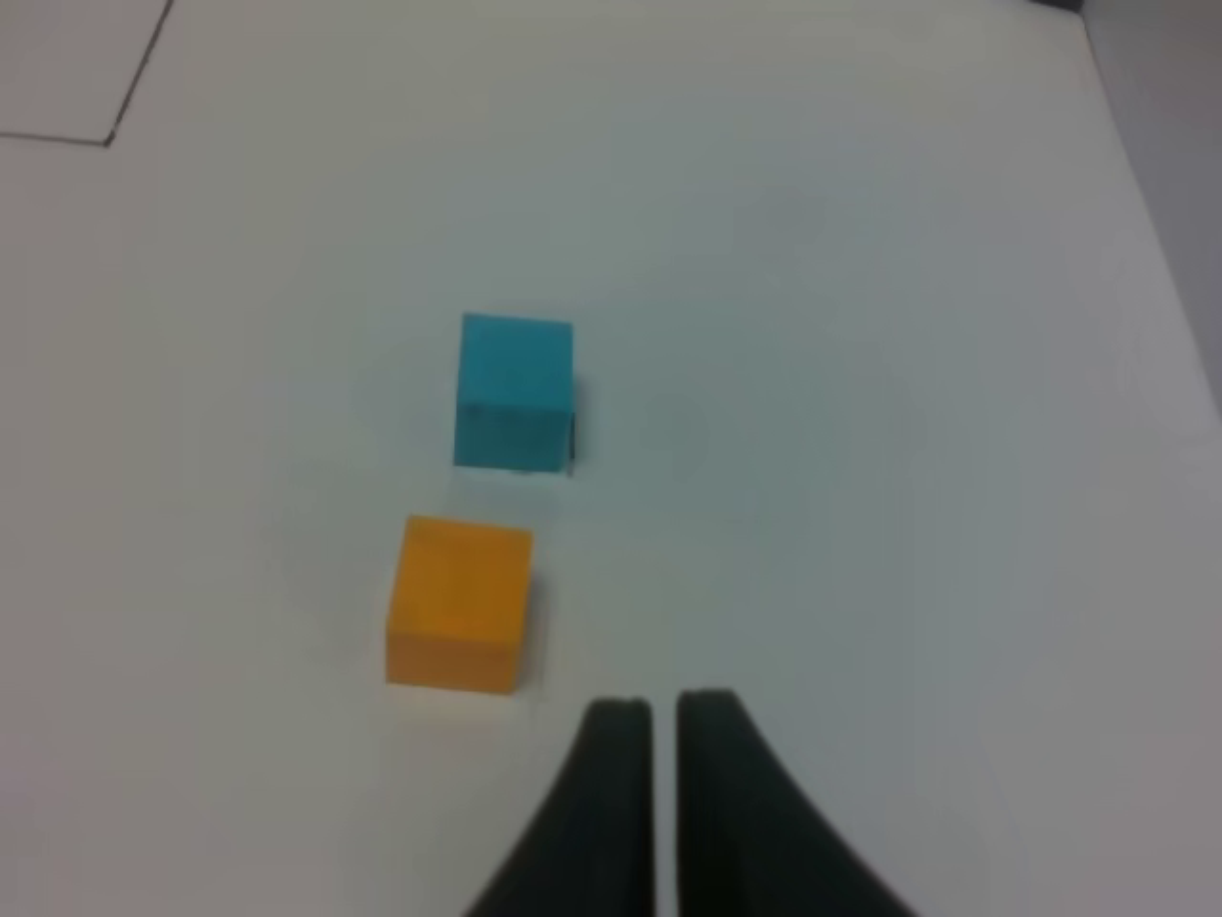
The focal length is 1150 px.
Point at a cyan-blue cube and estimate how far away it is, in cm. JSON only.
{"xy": [514, 388], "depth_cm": 39.6}
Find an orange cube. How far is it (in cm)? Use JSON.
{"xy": [459, 604], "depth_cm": 34.9}
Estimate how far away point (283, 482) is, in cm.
40.9
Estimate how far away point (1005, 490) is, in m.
0.45
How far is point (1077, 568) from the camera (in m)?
0.43
